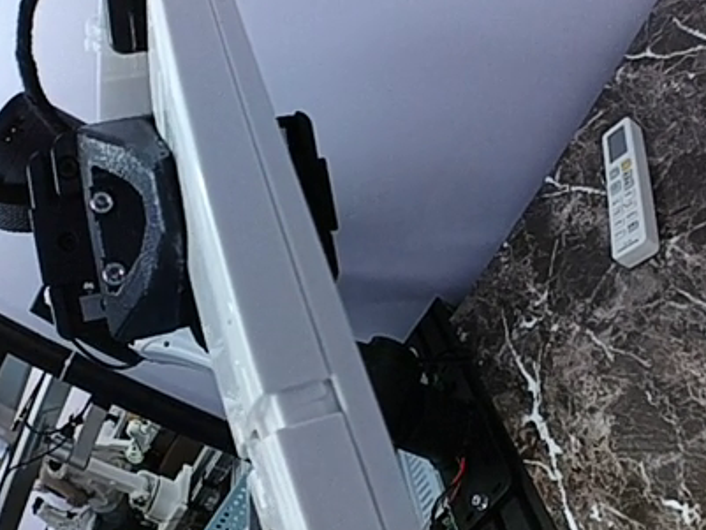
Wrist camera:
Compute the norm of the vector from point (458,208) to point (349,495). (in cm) about 60.9 centimetres
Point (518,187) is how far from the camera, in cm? about 65.7 centimetres
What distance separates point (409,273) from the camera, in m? about 0.686 metres
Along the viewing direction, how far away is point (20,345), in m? about 0.665 metres
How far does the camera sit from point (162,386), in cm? about 71.5 centimetres
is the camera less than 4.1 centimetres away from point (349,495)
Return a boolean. false
